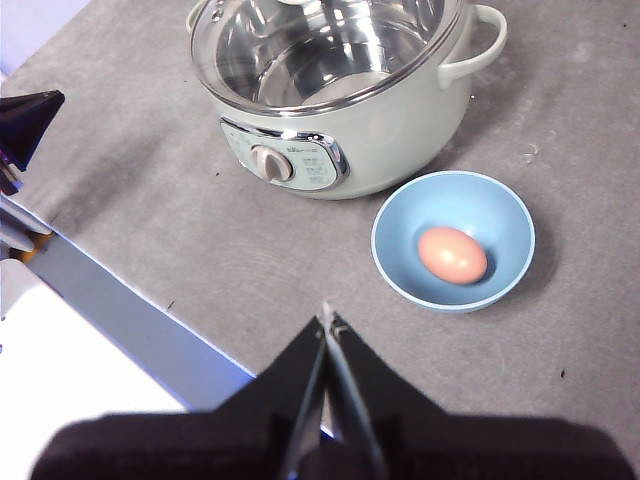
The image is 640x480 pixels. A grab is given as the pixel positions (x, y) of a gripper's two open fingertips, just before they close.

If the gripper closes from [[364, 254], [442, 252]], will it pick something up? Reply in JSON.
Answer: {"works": true}

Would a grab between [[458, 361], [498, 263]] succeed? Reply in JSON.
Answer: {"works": false, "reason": "slips"}

